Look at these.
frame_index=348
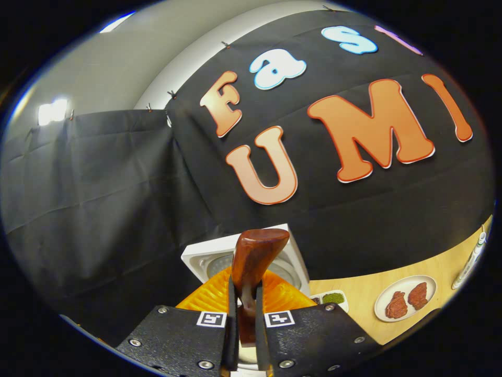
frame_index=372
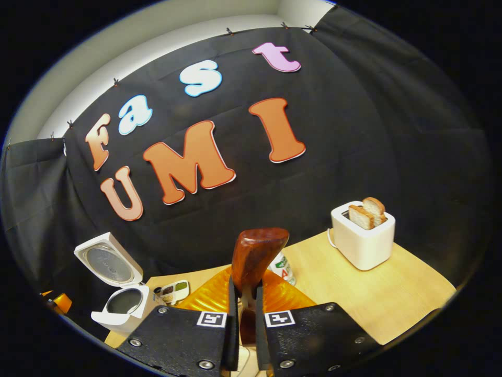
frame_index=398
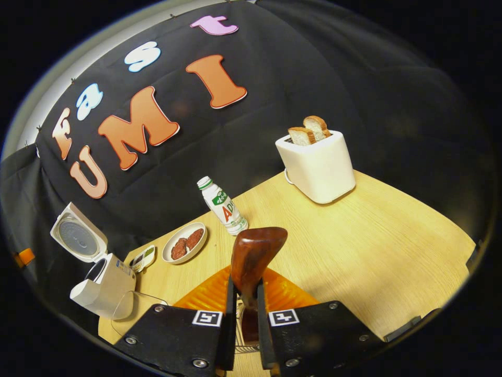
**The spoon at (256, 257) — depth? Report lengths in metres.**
About 0.088 metres from the camera.

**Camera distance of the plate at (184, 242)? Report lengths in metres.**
Maybe 0.541 metres.

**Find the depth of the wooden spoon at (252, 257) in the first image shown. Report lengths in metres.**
I'd estimate 0.087 metres.

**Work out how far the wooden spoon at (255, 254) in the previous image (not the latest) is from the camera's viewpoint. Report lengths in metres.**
Looks like 0.087 metres.

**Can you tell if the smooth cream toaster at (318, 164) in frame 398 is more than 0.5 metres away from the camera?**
no

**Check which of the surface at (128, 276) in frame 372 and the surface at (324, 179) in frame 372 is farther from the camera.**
The surface at (324, 179) in frame 372 lies farther out.

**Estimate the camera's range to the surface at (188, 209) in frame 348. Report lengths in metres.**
Its depth is about 0.873 metres.

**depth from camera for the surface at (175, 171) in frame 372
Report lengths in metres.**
Maybe 0.678 metres.

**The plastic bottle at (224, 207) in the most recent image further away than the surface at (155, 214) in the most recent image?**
no

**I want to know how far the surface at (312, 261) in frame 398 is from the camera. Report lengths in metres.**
Close to 0.264 metres.

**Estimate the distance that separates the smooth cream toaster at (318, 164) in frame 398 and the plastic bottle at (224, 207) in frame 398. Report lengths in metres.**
Somewhere around 0.250 metres.

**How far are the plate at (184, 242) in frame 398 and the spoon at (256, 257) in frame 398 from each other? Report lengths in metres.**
approx 0.542 metres

